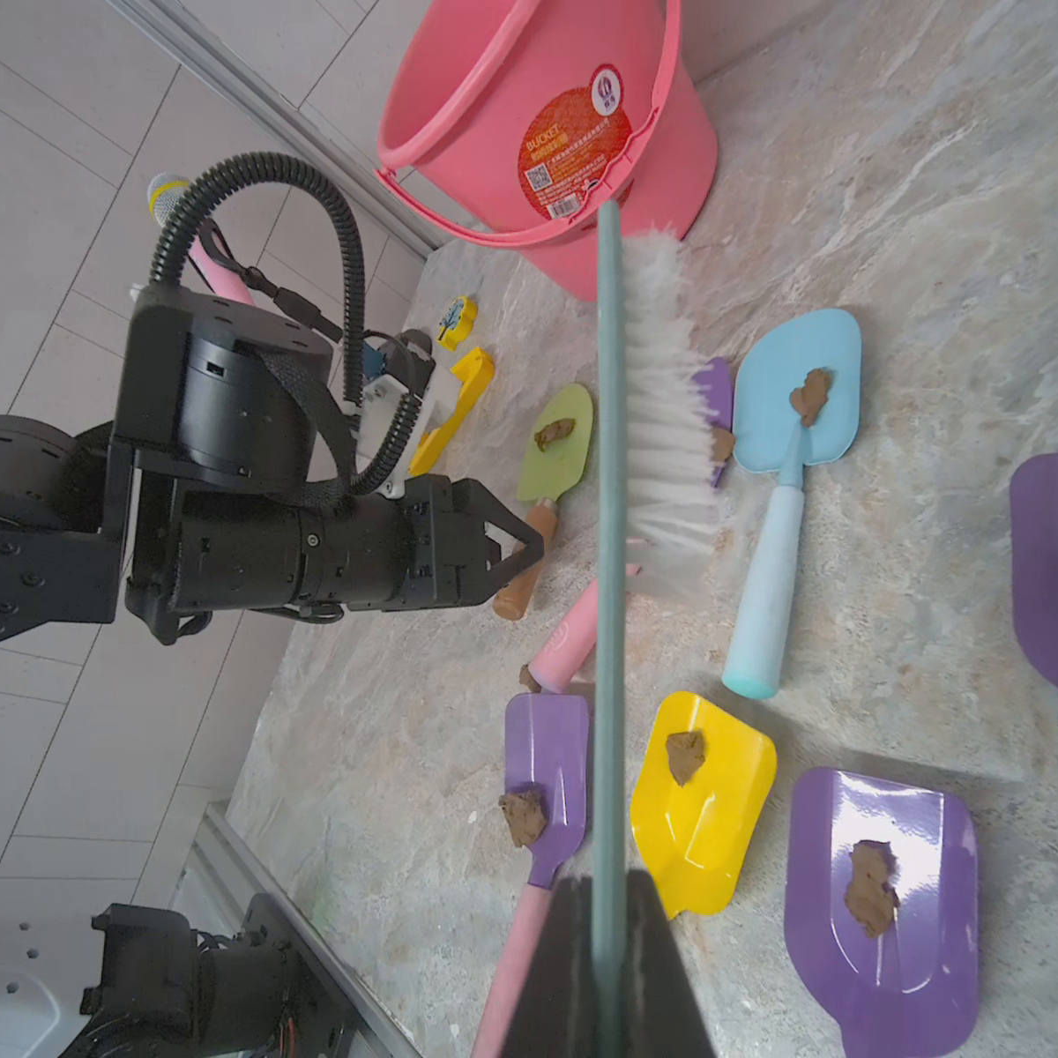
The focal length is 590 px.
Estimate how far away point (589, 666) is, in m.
0.38
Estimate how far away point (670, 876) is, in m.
0.28
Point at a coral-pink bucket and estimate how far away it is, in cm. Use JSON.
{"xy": [547, 115], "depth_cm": 36.7}
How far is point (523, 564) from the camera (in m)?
0.39
